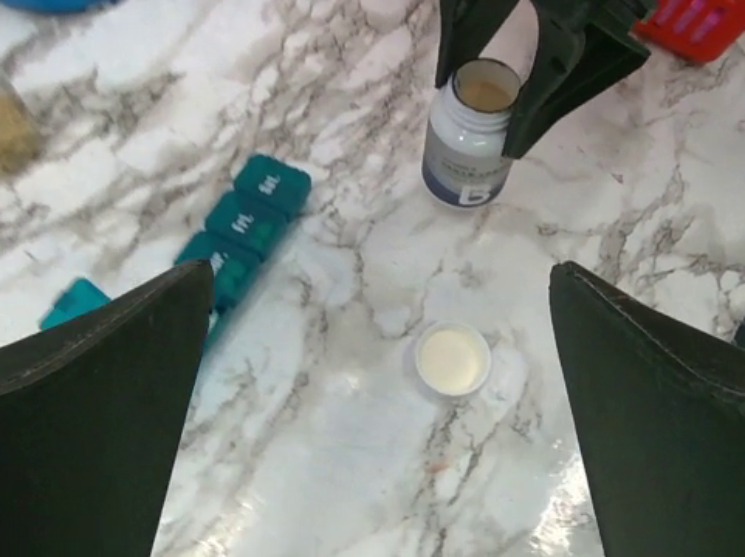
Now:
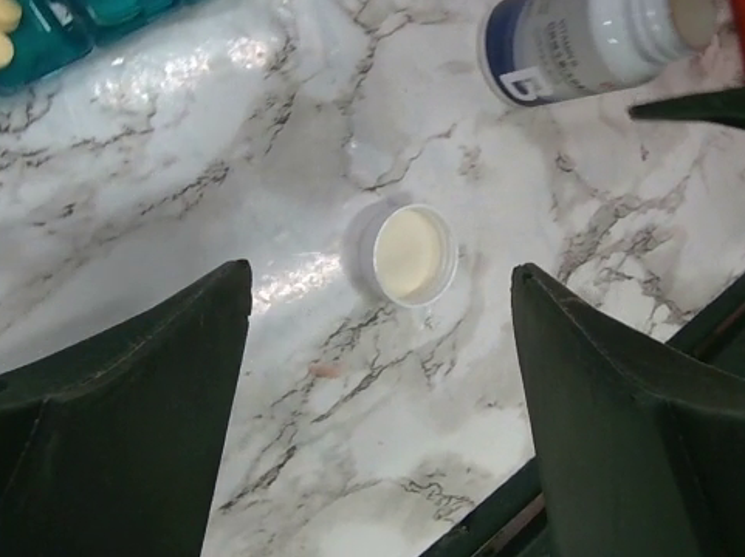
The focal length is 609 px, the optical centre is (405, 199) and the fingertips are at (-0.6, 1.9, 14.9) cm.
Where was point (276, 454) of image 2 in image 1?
[432, 539]
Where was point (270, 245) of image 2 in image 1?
[355, 405]
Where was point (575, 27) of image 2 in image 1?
[449, 155]
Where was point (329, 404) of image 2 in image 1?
[453, 488]
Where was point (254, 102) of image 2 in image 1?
[303, 329]
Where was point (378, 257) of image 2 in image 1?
[430, 372]
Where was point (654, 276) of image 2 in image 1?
[698, 256]
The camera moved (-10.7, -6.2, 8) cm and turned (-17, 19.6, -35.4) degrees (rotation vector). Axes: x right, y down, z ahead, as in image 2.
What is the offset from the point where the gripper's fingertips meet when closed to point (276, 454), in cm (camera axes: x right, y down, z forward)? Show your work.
Same point in image 1: (432, 539)
Lens distortion: small
Without the rotation = (432, 539) rotated by (17, -19.6, 35.4) degrees = (88, 251)
Disparity in y = 251 - 454 = -203 px
Pixels from centre = 251 - 199 = 52 px
Depth = (focal length · move down - pixels from centre · move ahead) / disparity = (609 · (-6.2) - 52 · 8) / (-203) = (-3775.8 - 416) / (-203) = -4191.8 / (-203) = 20.6 cm
Right of the camera = (x - centre x) · depth / focal length = (276 - 405) · 20.6 / 609 = -4.4 cm
Down from the camera = (y - centre y) · depth / focal length = (454 - 199) · 20.6 / 609 = 8.6 cm
From the fingertips = (right, down, depth) - fingertips = (-4.4, 8.6, 20.6) - (-0.6, 1.9, 14.9) = (-3.8, 6.7, 5.7) cm
Would the fingertips close on that exact spot? no
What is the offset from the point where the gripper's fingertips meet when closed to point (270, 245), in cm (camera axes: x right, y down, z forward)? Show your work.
Same point in image 1: (355, 405)
Lens distortion: small
Without the rotation = (355, 405) rotated by (17, -19.6, 35.4) degrees = (83, 101)
Disparity in x = 83 - 270 = -187 px
Pixels from centre = 83 - 405 = -322 px
Depth = (focal length · move right - pixels from centre · move ahead) / disparity = (609 · (-10.7) - (-322) · 8) / (-187) = (-6516.3 - (-2576)) / (-187) = -3940.3 / (-187) = 21.1 cm
Right of the camera = (x - centre x) · depth / focal length = (270 - 405) · 21.1 / 609 = -4.7 cm
Down from the camera = (y - centre y) · depth / focal length = (245 - 199) · 21.1 / 609 = 1.6 cm
From the fingertips = (right, down, depth) - fingertips = (-4.7, 1.6, 21.1) - (-0.6, 1.9, 14.9) = (-4.1, -0.3, 6.2) cm
Would the fingertips close on that exact spot? no
